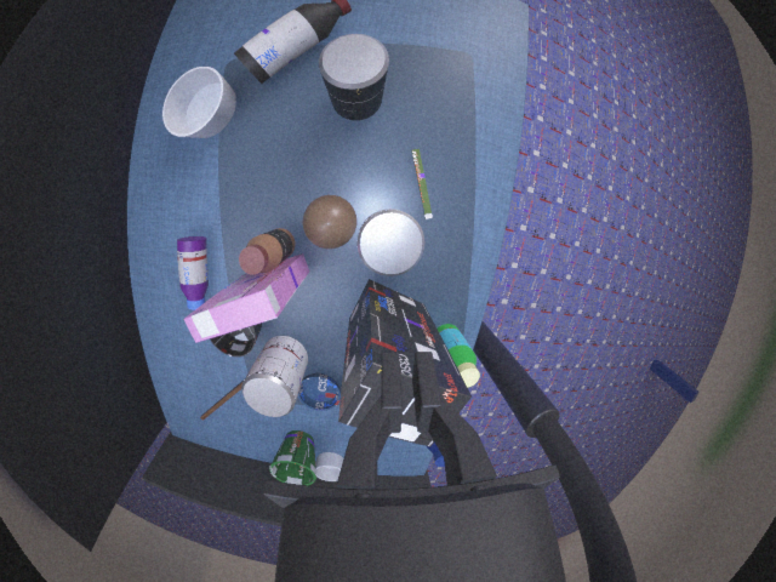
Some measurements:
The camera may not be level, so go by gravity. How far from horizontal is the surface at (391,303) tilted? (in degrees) 90
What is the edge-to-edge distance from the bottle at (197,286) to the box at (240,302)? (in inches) 2.1
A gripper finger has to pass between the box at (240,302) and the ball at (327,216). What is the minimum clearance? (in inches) 1.1
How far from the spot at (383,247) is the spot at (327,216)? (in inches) 3.2
